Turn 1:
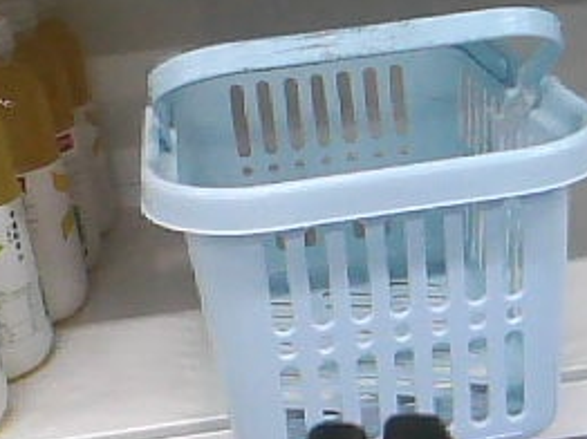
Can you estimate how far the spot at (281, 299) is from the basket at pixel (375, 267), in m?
~0.041 metres
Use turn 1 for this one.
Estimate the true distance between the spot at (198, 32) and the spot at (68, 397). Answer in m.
My estimate is 0.336 metres.
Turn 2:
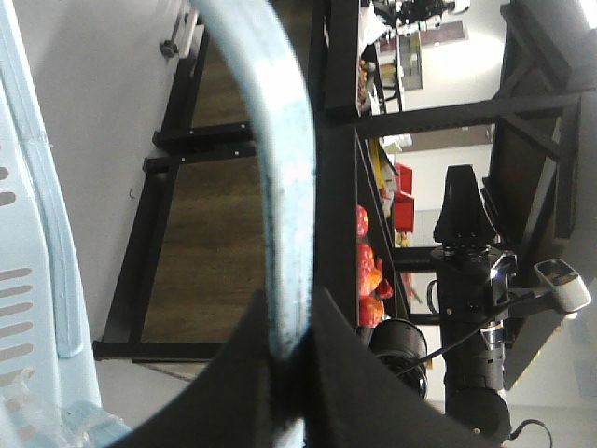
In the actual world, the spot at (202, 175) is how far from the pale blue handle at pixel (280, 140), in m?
~1.494 metres
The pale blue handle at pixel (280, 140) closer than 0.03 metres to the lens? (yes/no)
No.
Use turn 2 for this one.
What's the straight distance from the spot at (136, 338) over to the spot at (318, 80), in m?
It comes to 1.013 metres.
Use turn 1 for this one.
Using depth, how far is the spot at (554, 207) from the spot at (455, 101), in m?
0.222 metres or so.
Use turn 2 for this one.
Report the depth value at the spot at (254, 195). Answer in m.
1.417 metres.
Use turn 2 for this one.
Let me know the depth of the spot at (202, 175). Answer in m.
Approximately 1.539 metres.
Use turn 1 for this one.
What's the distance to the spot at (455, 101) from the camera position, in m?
It's roughly 0.669 metres from the lens.
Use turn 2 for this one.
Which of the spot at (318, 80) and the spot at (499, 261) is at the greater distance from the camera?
The spot at (318, 80), I'd say.
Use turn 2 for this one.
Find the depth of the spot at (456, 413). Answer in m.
0.428 metres or so.
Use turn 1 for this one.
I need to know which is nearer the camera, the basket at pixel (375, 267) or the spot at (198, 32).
The basket at pixel (375, 267) is closer to the camera.
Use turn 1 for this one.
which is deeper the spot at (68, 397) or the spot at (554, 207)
It's the spot at (68, 397).
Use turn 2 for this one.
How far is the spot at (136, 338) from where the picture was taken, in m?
Approximately 1.325 metres.
